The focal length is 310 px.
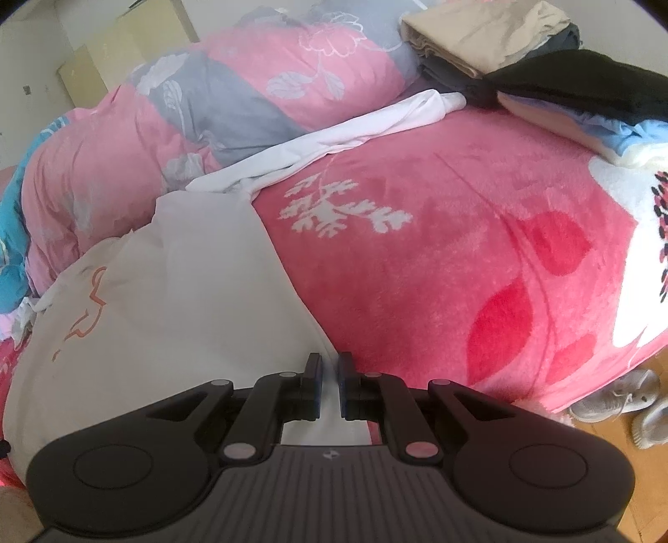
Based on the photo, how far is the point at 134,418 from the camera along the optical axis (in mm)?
62

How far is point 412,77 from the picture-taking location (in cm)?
45.7

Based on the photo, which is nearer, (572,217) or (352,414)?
(352,414)

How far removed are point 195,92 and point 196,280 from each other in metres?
0.330

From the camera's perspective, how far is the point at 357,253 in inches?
7.97

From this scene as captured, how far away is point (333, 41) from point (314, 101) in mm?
113

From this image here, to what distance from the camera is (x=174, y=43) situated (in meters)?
1.506

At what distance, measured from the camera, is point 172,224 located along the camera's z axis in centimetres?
31.9

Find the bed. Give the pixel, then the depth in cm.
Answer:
(439,234), 18.8 cm

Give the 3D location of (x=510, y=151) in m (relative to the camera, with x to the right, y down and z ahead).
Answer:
(0.167, -0.127, 0.241)

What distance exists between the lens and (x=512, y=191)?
0.640 feet

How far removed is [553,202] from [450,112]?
0.913 feet

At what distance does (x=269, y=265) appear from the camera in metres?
0.219

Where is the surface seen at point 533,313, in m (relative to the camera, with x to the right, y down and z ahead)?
(0.109, 0.015, 0.145)

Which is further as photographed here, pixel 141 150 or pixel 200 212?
pixel 141 150

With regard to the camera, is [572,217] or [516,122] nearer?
[572,217]

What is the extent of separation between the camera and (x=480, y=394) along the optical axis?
8.2 centimetres

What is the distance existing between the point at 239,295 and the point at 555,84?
1.185ft
